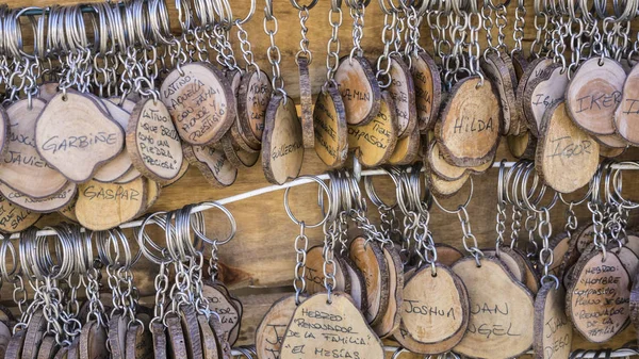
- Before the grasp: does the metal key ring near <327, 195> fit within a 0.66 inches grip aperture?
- No.
